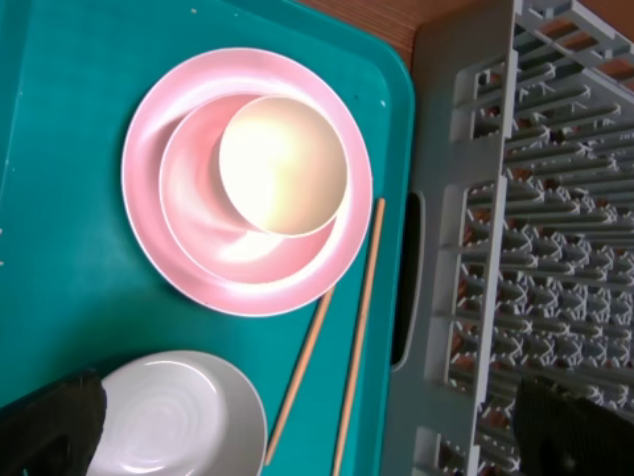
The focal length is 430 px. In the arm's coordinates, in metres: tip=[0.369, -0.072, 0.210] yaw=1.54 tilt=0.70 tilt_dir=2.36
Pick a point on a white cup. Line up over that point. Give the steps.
White cup: at (281, 163)
Spot straight below the gripper: (147, 297)
Offset right in the picture ≈ 0.054 m
Offset up in the picture ≈ 0.080 m
Picture right, in the arm's axes = (cos(yaw), sin(yaw)) = (cos(1.54), sin(1.54)) = (0.031, 1.000)
Picture up, in the arm's axes = (-sin(yaw), cos(yaw)) = (-1.000, 0.031)
Move = offset right · picture right + offset up · picture up = 0.054 · (0.031, 1.000) + 0.080 · (-1.000, 0.031) = (-0.078, 0.056) m
Goal = tip + move = (0.369, -0.072) + (-0.078, 0.056) = (0.291, -0.016) m
Length of the move = √((-0.078)² + 0.056²) = 0.096 m
Lined up before the move (within 0.02 m)? 0.096 ≥ 0.02, so no
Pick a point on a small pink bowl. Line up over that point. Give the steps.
Small pink bowl: at (194, 229)
Spot straight below the gripper: (147, 297)
Offset right in the picture ≈ 0.026 m
Offset up in the picture ≈ 0.046 m
Picture right, in the arm's axes = (cos(yaw), sin(yaw)) = (cos(1.54), sin(1.54)) = (0.031, 1.000)
Picture up, in the arm's axes = (-sin(yaw), cos(yaw)) = (-1.000, 0.031)
Move = offset right · picture right + offset up · picture up = 0.026 · (0.031, 1.000) + 0.046 · (-1.000, 0.031) = (-0.045, 0.027) m
Goal = tip + move = (0.369, -0.072) + (-0.045, 0.027) = (0.324, -0.045) m
Length of the move = √((-0.045)² + 0.027²) = 0.052 m
Lined up before the move (within 0.02 m)? 0.052 ≥ 0.02, so no
